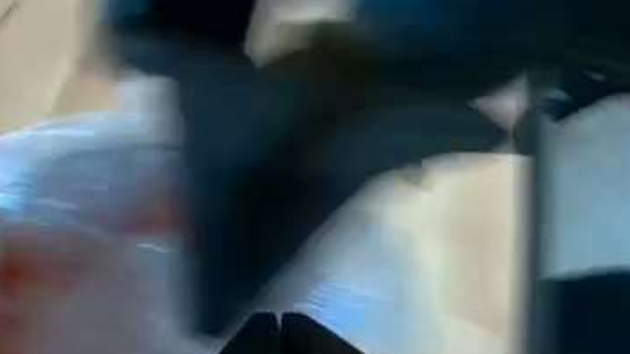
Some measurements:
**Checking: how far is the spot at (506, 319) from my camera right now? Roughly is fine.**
Roughly 13 inches from the viewpoint.

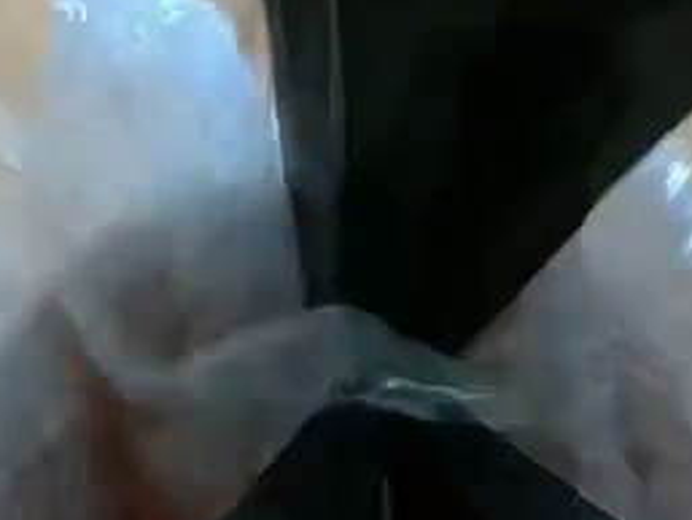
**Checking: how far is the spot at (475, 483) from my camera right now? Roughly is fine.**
Roughly 3 inches from the viewpoint.

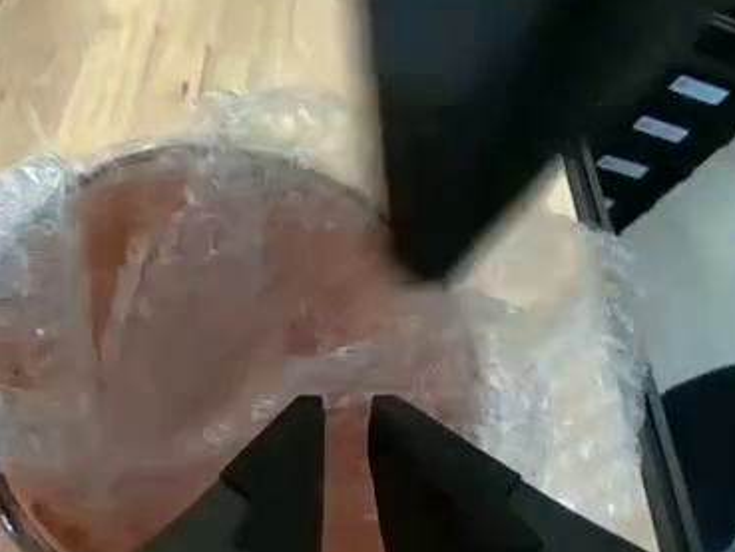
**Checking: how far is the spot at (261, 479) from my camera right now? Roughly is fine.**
Roughly 3 inches from the viewpoint.

